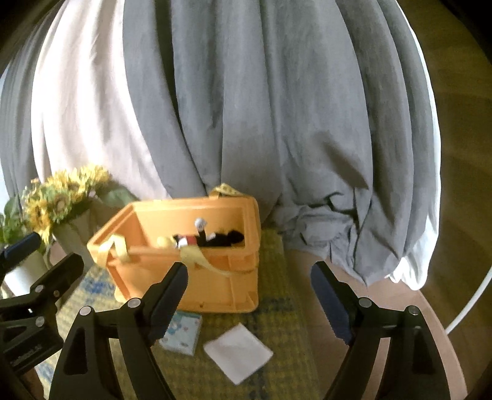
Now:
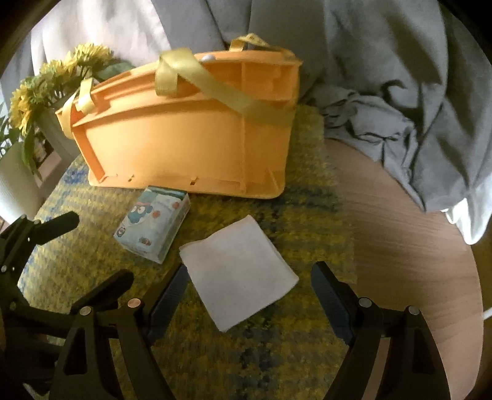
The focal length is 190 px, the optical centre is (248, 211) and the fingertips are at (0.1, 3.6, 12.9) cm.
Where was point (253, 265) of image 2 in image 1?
[247, 350]
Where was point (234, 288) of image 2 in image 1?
[239, 362]
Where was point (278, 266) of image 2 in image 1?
[261, 348]
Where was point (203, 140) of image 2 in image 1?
[207, 284]
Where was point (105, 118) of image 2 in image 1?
[136, 265]
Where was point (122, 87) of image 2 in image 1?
[153, 255]
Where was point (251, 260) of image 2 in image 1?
[246, 348]
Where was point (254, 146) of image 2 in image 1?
[237, 287]
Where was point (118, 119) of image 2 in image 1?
[145, 266]
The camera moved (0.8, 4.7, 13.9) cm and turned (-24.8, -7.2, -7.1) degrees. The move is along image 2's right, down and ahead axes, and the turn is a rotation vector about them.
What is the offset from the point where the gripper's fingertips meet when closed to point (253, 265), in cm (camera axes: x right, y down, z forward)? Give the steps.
In image 1: (247, 350)
Lens distortion: too large to triangulate
Estimated depth ≈ 14.8 cm
Right of the camera = (x - centre x) · depth / focal length = (253 - 248) · 14.8 / 190 = 0.4 cm
Down from the camera = (y - centre y) · depth / focal length = (265 - 211) · 14.8 / 190 = 4.2 cm
Offset = (right, down, depth) - fingertips = (0.4, 4.2, 14.8) - (0.1, 3.6, 12.9) = (0.3, 0.6, 1.9) cm
Is that point where the fingertips would close? no
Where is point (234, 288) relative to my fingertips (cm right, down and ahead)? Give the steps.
In image 1: (239, 362)
Lens distortion: too large to triangulate
Estimated depth ≈ 13.7 cm
Right of the camera ≈ -1.1 cm
Down from the camera ≈ 5.9 cm
Offset = (right, down, depth) - fingertips = (-1.1, 5.9, 13.7) - (0.1, 3.6, 12.9) = (-1.2, 2.3, 0.8) cm
Is that point where the fingertips would close? no
